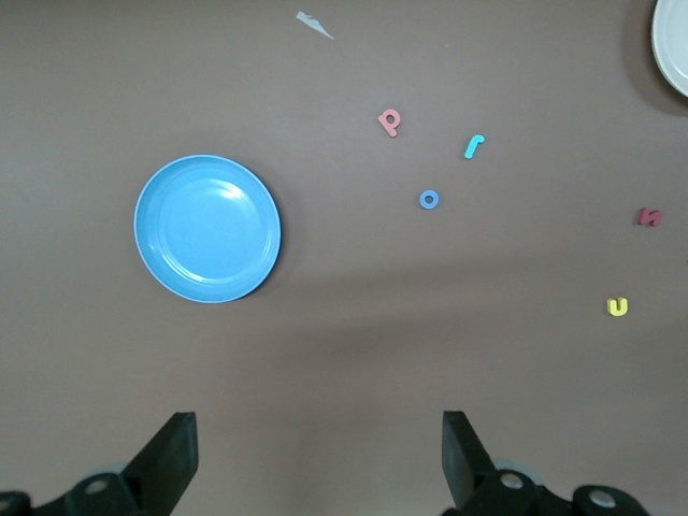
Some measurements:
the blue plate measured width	19.5 cm
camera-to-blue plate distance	56.7 cm
